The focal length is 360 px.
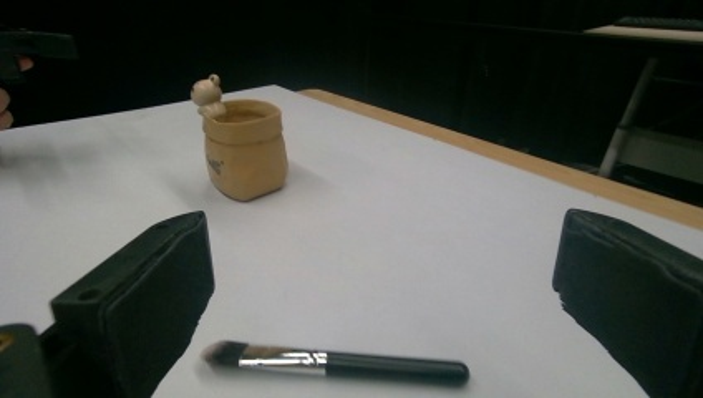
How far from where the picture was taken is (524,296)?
0.811 ft

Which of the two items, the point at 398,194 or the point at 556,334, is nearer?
the point at 556,334

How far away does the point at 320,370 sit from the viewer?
0.616 feet

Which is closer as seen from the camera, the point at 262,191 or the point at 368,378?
the point at 368,378

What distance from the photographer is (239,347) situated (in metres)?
0.199

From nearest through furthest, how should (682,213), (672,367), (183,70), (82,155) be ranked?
1. (672,367)
2. (682,213)
3. (82,155)
4. (183,70)

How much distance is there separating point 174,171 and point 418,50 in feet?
4.464

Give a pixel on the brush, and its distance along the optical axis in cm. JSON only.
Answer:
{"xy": [337, 364], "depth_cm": 18.8}

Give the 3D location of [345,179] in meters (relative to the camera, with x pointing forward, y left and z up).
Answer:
(0.386, 0.005, 0.022)

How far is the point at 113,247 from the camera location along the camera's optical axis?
0.911 ft

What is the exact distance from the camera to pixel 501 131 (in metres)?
2.112

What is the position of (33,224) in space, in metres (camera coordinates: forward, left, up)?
(0.303, 0.268, -0.021)

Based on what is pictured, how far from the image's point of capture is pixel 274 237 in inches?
11.69

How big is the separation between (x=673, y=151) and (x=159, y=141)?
5.375ft

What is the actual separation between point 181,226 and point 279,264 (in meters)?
0.201

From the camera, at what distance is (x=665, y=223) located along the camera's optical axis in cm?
33.3

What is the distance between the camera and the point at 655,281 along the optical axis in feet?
0.205

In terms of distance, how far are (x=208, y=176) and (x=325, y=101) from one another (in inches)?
14.71
